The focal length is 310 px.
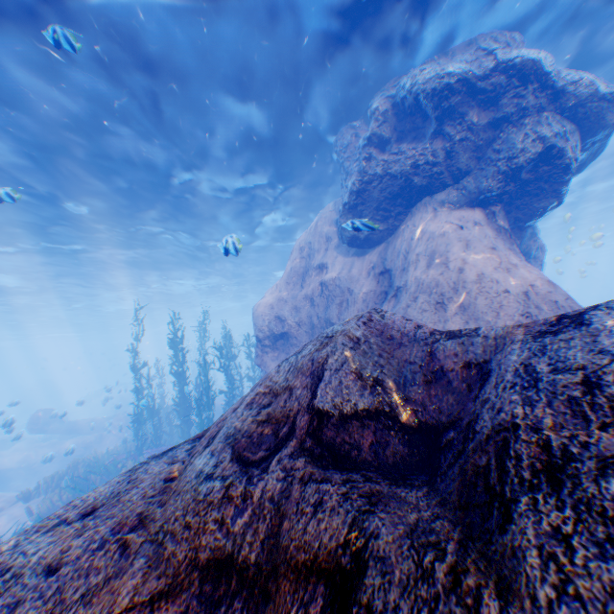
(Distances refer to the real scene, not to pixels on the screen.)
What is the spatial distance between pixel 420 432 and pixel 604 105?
9.20 meters

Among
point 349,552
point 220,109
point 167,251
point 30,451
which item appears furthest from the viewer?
point 30,451

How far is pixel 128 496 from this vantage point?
7.44ft

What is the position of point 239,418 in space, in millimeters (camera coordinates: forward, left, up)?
(2744, 605, -999)

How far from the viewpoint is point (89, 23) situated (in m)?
6.53

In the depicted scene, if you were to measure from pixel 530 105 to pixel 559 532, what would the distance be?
354 inches

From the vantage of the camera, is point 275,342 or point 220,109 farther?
point 275,342

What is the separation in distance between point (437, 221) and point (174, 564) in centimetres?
835

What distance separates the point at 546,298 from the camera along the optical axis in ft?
20.0

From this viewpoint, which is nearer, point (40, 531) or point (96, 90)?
point (40, 531)

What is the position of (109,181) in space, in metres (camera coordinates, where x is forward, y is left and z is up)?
(12.05, 7.74, 4.92)

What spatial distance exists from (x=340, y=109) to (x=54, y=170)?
1024cm

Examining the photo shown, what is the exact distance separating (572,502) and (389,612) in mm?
705

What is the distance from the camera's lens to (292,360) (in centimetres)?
324

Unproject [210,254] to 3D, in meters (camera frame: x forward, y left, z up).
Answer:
(22.52, 7.07, 3.83)

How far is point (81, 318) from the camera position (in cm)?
3966

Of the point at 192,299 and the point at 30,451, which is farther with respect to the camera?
the point at 192,299

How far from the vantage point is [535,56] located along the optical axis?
261 inches

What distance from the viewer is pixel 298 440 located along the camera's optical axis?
2273 mm

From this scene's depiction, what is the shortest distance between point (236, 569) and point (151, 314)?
158ft

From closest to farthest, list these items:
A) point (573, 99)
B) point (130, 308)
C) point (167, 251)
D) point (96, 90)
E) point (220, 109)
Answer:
point (573, 99) → point (96, 90) → point (220, 109) → point (167, 251) → point (130, 308)

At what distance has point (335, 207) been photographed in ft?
40.7

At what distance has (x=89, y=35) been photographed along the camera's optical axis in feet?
22.2
